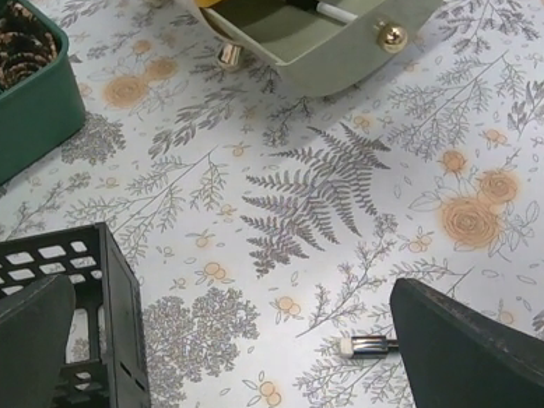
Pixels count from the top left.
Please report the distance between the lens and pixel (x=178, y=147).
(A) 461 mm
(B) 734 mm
A

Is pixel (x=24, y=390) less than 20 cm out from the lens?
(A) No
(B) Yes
B

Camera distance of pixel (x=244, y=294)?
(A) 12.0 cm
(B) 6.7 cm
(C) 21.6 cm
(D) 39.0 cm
D

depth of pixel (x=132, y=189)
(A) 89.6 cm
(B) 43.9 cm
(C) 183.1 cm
B

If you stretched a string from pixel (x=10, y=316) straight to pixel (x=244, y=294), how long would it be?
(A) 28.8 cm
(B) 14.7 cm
A

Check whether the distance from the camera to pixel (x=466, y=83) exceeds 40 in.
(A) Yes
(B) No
B

